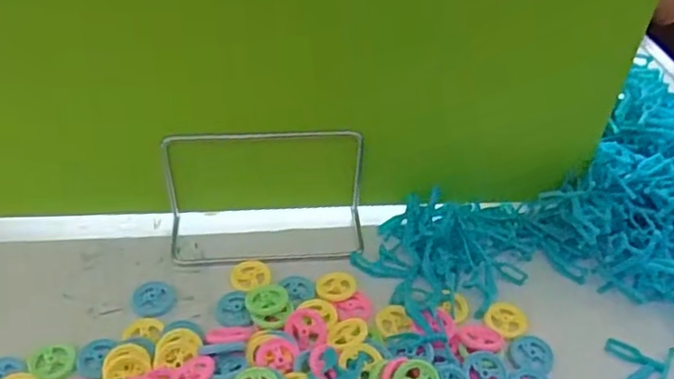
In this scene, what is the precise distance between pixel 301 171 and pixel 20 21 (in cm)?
25.2

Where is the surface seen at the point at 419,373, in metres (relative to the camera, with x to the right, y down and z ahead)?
(0.052, 0.115, 0.398)

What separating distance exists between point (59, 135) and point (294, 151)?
0.671ft

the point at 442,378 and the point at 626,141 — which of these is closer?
the point at 442,378

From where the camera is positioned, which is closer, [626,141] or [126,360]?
[126,360]

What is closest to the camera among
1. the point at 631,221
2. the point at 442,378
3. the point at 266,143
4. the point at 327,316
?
the point at 442,378

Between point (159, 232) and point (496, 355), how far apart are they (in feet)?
0.892

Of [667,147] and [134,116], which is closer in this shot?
[667,147]

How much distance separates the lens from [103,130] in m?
0.567

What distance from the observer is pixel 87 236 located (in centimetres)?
49.6

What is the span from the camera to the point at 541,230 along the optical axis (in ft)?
1.677

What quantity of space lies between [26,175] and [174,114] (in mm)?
136

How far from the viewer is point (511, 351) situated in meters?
0.438

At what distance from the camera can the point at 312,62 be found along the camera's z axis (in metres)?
0.555

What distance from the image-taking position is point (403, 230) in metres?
0.502

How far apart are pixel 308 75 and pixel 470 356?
0.276 meters

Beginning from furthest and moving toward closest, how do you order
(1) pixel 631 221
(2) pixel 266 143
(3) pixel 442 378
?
(2) pixel 266 143, (1) pixel 631 221, (3) pixel 442 378

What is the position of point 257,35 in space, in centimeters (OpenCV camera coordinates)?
(-6.9, -13.4, 55.3)

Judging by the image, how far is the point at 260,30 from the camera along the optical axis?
552 millimetres

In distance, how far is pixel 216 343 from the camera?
0.411 metres

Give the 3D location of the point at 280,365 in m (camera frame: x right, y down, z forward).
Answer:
(-0.035, 0.110, 0.396)

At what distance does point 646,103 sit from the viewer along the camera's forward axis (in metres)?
0.546

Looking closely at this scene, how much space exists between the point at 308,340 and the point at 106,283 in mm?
159
